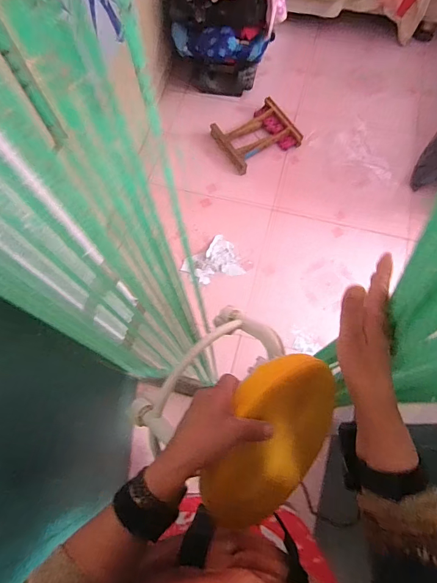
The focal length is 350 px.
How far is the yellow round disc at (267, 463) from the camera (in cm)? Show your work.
Endpoints: (305, 354), (231, 529)
True size ≈ 27.1 cm
Apparent size = √((305 - 231)² + (529 - 354)²) = 190 px
Distance from the camera = focal length × true size / apparent size = 350 × 27.1 / 190 = 49.9 cm
